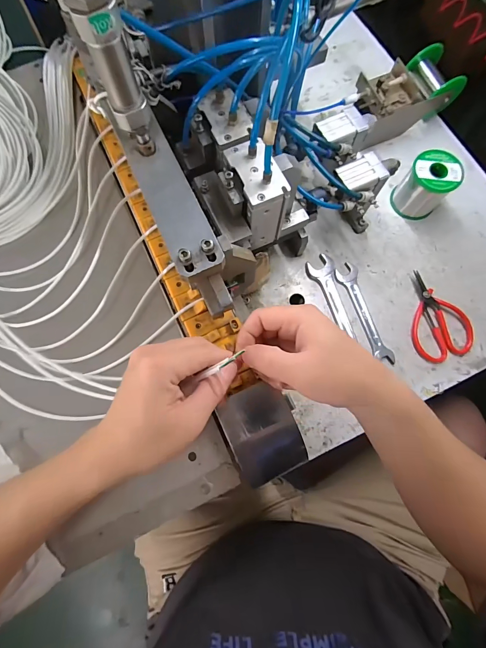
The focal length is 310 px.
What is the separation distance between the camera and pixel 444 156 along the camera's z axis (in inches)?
17.71

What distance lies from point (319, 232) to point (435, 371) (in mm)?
262

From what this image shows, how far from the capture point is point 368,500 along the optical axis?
1.677 feet

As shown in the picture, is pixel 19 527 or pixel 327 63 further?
pixel 327 63

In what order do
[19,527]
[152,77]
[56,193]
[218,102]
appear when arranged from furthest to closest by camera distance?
[56,193] > [218,102] > [152,77] > [19,527]

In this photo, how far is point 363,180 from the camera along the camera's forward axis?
396 mm

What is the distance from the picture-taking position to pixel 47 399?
0.305m

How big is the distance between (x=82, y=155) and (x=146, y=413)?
0.342m

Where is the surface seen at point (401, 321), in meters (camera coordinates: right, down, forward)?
(0.229, -0.005, 0.457)

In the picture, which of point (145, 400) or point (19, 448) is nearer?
point (145, 400)

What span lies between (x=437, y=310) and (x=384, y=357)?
4.17 inches

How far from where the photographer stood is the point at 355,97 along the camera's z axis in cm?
45.8

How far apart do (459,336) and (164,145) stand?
0.459 meters

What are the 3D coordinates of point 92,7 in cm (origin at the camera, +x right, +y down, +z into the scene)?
(-9.5, -20.0, 18.8)

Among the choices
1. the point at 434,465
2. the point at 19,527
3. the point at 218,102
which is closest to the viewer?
the point at 19,527

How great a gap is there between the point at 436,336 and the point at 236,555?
0.415 meters

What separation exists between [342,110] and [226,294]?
341 mm

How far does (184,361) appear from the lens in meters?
0.221

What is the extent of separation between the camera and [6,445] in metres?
0.297

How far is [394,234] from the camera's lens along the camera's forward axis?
1.609 feet

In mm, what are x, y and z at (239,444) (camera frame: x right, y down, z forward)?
(-3, 108, 283)

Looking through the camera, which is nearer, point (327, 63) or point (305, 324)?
point (305, 324)

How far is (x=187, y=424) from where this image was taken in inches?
8.79
